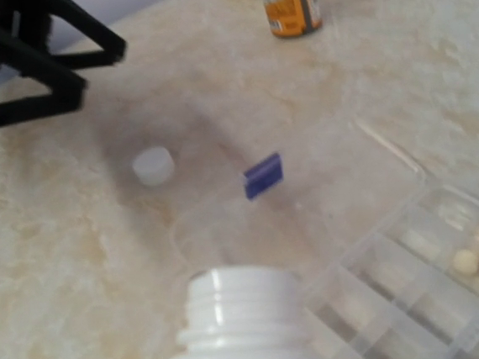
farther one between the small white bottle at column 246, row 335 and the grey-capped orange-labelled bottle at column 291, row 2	The grey-capped orange-labelled bottle
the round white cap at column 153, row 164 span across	1 in
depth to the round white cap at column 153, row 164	12 in
